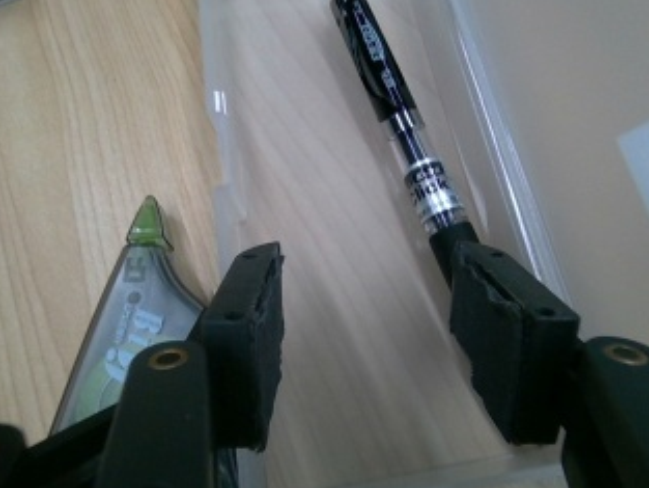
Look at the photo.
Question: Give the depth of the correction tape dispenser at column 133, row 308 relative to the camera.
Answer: It's roughly 11.1cm from the lens.

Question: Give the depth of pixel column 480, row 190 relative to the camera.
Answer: It's roughly 13.0cm from the lens.

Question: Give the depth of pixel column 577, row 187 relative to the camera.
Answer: It's roughly 13.0cm from the lens.

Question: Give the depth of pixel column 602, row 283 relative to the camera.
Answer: It's roughly 12.1cm from the lens.

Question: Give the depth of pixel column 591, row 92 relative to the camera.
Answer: It's roughly 14.2cm from the lens.

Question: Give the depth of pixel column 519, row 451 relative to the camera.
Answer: It's roughly 10.5cm from the lens.

